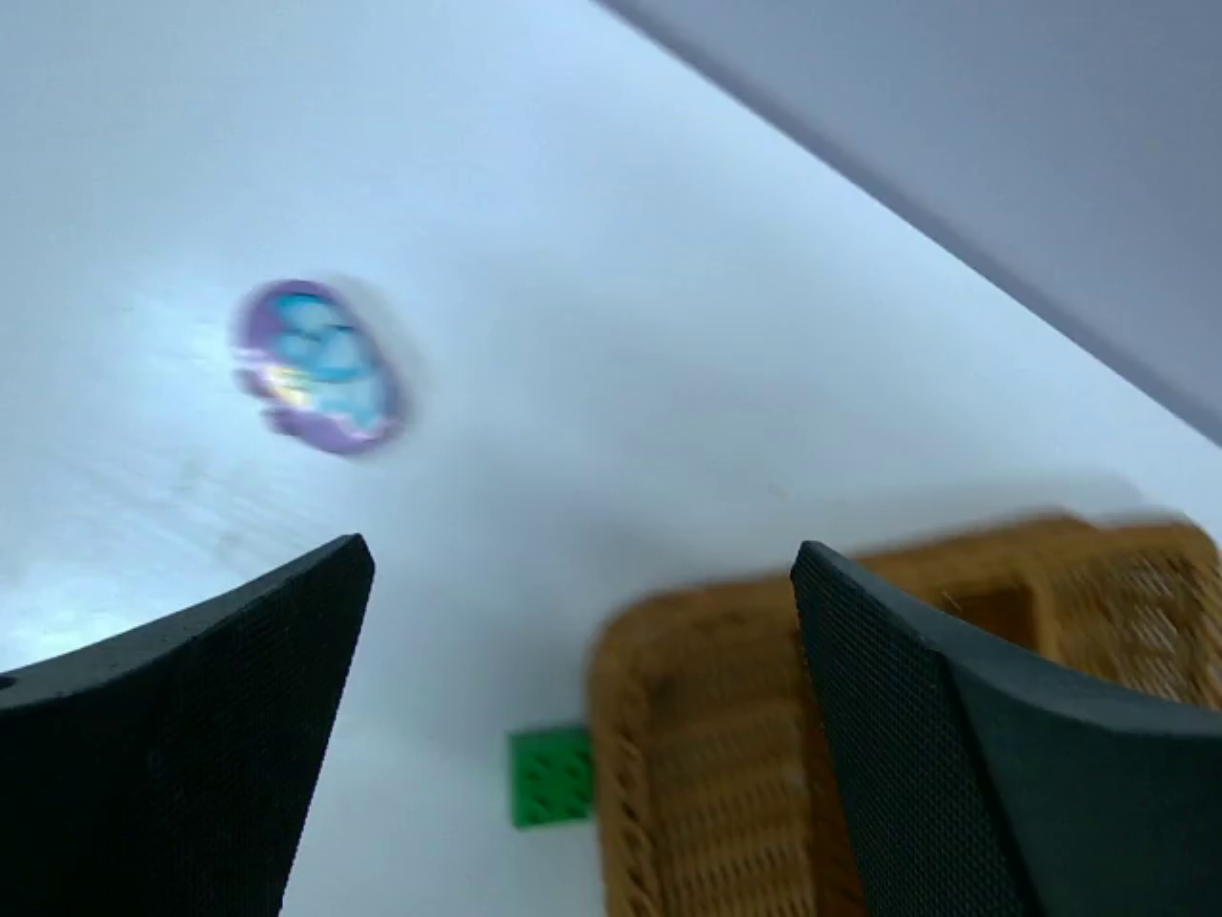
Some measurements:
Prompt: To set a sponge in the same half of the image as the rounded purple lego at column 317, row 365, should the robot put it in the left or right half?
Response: Left

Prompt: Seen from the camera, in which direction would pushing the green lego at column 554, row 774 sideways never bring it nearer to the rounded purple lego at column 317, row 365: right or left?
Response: Right

